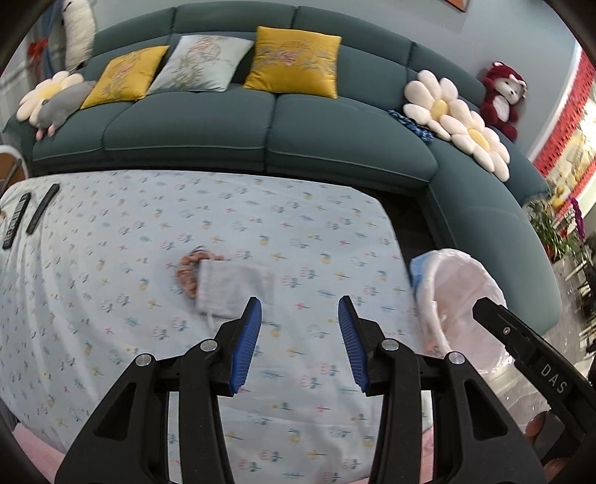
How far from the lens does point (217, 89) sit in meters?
0.770

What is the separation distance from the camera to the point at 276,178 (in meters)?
0.439

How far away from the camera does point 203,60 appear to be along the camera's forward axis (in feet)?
2.347

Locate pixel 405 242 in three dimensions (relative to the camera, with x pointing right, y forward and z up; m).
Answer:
(0.514, 1.028, -0.003)

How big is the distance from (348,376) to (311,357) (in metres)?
0.054

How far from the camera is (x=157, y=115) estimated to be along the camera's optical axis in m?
0.653

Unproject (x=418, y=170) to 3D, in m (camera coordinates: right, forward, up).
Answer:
(0.477, 0.798, 0.286)

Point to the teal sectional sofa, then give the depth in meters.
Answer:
[261, 123], 0.714 meters

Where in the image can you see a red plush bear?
(503,97)

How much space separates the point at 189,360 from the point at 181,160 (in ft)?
2.733

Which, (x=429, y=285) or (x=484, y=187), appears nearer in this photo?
(x=429, y=285)

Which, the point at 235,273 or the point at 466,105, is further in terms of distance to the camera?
the point at 466,105

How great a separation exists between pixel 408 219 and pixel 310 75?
868 millimetres

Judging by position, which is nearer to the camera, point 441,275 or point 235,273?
point 235,273

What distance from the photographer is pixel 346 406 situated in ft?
0.728

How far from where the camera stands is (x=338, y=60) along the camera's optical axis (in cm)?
91.0

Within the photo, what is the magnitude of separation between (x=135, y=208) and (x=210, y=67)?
0.808m

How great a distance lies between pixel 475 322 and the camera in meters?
0.377

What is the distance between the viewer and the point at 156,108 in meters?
0.672
